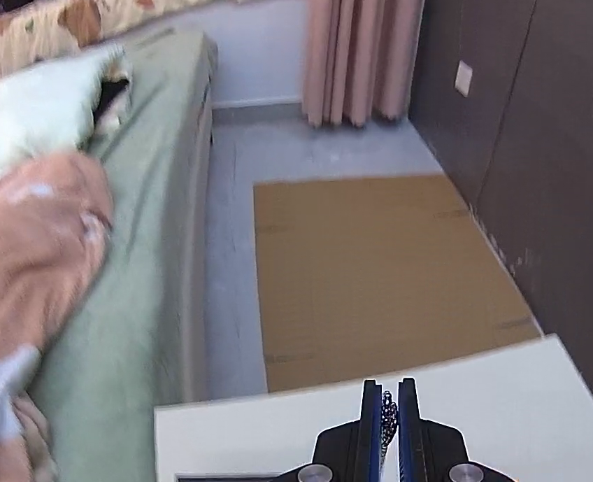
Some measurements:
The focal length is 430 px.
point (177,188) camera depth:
30.4 in.
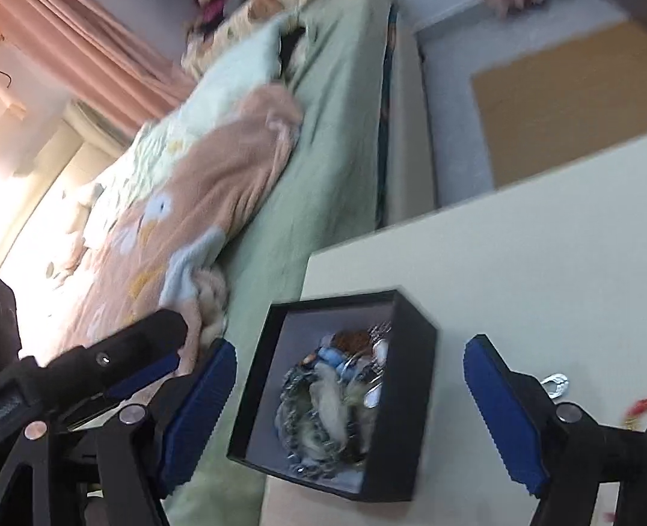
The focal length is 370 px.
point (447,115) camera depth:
43.2 in.
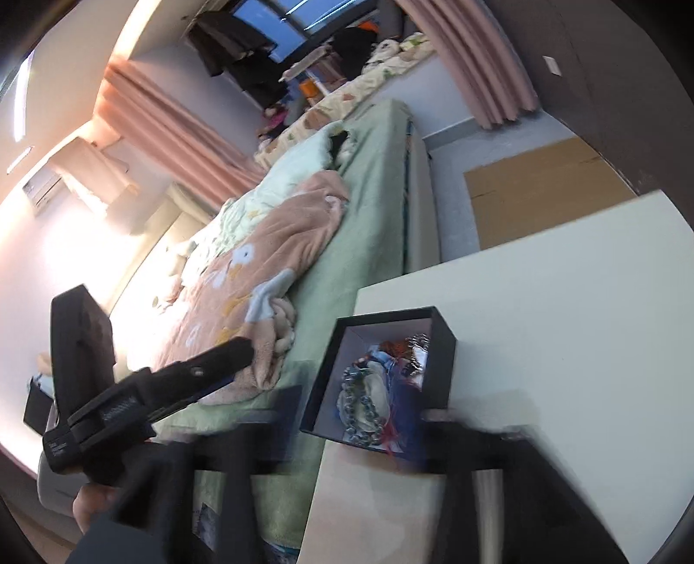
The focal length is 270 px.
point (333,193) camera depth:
23.3 in.
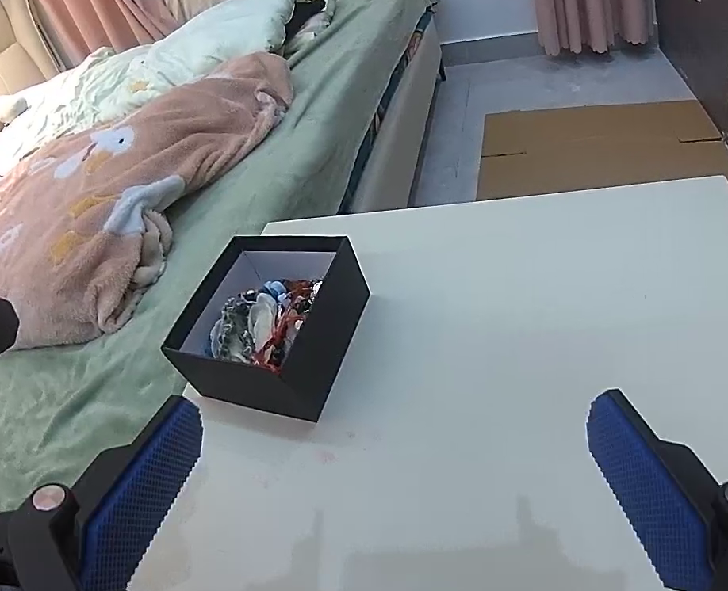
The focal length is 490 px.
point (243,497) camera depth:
11.5 in.
